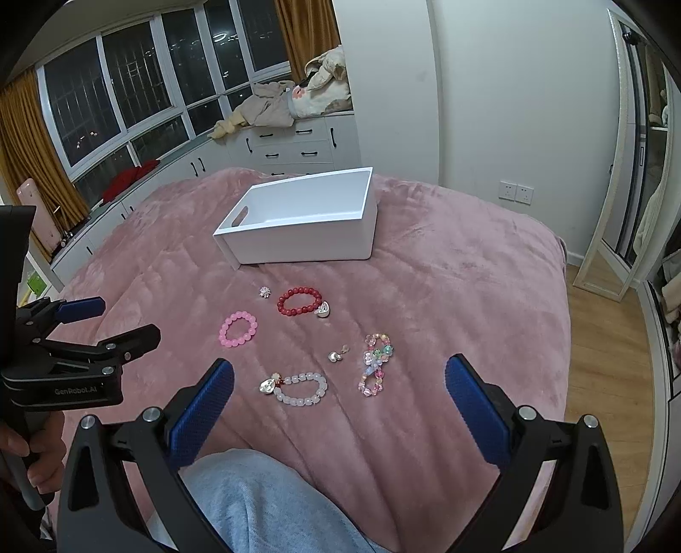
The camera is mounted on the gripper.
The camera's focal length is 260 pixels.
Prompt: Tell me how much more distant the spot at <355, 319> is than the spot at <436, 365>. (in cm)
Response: 8.2 cm.

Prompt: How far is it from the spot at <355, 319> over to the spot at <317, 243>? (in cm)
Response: 14.5 cm.

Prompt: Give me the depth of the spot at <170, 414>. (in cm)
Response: 6.5 cm.

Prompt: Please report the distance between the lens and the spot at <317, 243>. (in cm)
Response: 43.6 cm.

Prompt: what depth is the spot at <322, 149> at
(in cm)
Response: 158.0 cm.

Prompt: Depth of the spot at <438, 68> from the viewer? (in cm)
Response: 71.0 cm.

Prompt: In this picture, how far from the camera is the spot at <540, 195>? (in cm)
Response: 91.7 cm.

